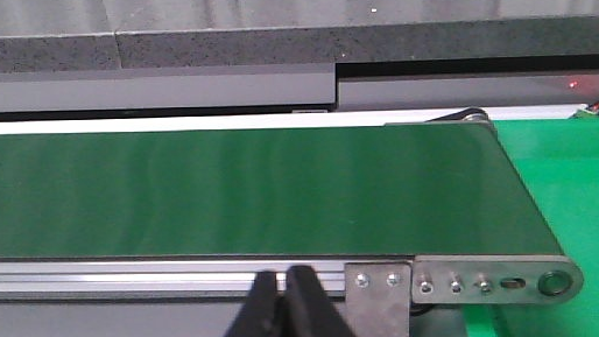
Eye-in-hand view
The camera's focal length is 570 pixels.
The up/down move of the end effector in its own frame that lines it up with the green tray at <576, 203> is 12 cm down.
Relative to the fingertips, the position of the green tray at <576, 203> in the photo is higher.
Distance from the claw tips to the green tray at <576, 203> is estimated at 39 cm.
